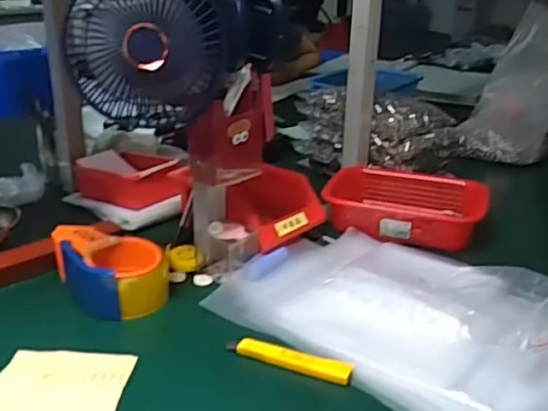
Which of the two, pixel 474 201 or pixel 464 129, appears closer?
pixel 474 201

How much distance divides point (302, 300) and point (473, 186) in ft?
1.127

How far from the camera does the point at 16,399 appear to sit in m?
0.540

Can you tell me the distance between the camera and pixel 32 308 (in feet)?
2.202

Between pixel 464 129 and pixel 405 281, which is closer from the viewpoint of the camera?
pixel 405 281

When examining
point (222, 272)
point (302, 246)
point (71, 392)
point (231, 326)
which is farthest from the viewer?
point (302, 246)

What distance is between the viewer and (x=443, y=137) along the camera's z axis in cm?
95.2

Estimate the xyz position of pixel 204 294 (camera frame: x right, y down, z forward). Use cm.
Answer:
(-7.8, 10.0, 69.8)

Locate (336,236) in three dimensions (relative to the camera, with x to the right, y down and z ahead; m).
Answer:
(0.083, 0.042, 0.828)

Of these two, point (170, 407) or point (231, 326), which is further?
point (231, 326)

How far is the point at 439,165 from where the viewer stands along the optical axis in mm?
1006

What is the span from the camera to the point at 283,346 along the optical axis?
0.603 metres

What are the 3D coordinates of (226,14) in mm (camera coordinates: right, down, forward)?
(-44, -177, 574)

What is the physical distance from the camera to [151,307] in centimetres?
67.2

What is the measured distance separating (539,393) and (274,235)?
0.347m

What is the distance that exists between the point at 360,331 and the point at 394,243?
0.662 feet

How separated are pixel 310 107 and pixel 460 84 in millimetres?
753

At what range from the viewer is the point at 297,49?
1.841 meters

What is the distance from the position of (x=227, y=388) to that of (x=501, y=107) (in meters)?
0.856

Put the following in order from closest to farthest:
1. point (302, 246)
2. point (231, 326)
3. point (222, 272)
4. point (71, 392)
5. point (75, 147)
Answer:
point (71, 392), point (231, 326), point (222, 272), point (302, 246), point (75, 147)

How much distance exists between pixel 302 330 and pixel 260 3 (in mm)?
336

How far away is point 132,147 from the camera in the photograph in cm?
100.0

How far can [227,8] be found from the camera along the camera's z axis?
0.579m
